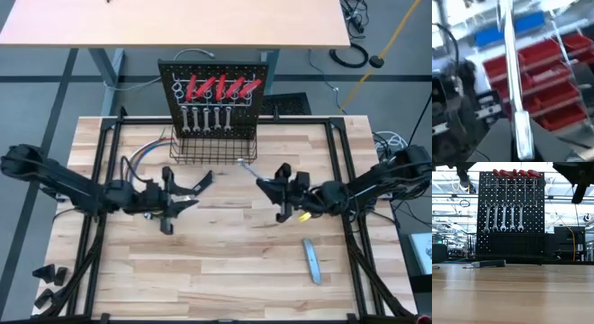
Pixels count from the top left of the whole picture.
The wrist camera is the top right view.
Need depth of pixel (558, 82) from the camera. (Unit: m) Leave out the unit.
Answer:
3.583
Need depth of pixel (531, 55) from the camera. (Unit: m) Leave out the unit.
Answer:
3.610
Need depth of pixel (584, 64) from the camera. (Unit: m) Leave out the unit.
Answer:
3.743
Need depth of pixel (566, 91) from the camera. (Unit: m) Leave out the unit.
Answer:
3.611
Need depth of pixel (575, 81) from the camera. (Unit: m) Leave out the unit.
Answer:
3.631
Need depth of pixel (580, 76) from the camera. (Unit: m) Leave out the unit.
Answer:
3.708
